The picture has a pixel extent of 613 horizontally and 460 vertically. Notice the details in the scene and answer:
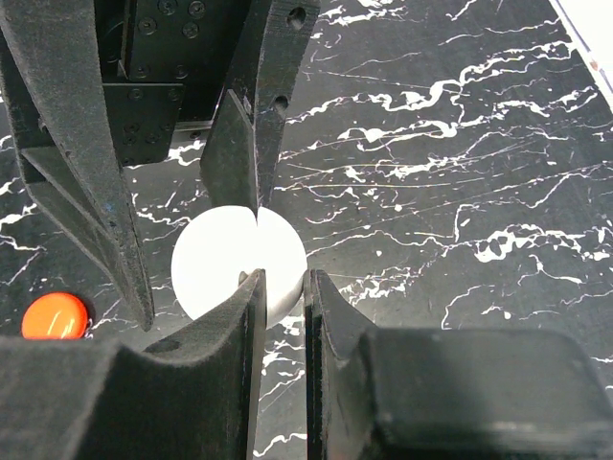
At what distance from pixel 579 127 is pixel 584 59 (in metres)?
0.086

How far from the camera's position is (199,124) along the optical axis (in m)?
0.176

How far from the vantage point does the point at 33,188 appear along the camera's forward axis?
0.150 m

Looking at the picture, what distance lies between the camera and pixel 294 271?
0.464 ft

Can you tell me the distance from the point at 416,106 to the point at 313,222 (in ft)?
0.542

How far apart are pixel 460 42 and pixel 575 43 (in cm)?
12.9

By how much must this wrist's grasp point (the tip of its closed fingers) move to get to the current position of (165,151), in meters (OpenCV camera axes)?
(-0.059, -0.056, 0.029)

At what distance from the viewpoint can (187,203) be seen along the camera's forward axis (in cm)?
35.7

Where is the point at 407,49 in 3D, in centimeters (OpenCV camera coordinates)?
(10.9, -20.1, 40.8)

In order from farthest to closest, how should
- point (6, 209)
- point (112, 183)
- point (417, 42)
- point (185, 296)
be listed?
point (417, 42) > point (6, 209) > point (185, 296) > point (112, 183)

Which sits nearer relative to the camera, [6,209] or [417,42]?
[6,209]

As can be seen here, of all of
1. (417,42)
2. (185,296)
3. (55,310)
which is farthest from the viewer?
(417,42)

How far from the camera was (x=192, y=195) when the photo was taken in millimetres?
359

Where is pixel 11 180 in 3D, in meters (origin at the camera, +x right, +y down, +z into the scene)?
(-0.287, -0.051, 0.361)

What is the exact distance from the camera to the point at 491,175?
0.369m

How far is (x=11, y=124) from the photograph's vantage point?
0.420 feet

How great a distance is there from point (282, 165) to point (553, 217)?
0.266 m

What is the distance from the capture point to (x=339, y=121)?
1.256ft

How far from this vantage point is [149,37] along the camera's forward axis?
0.412 ft

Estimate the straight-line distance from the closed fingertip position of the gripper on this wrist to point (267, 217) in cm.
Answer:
2.5

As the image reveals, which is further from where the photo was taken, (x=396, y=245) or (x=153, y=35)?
(x=396, y=245)

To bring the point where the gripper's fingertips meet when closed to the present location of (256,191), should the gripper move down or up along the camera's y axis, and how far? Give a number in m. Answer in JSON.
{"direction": "up", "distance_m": 0.034}

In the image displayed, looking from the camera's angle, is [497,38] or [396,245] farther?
[497,38]

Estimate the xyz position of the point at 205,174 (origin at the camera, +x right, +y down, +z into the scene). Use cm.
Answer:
(-4.9, -2.8, 18.1)

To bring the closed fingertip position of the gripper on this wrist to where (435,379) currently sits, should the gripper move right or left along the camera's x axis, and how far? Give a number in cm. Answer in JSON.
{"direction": "right", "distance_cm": 1.9}

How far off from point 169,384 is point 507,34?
505 millimetres

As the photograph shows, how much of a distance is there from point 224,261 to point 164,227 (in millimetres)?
231
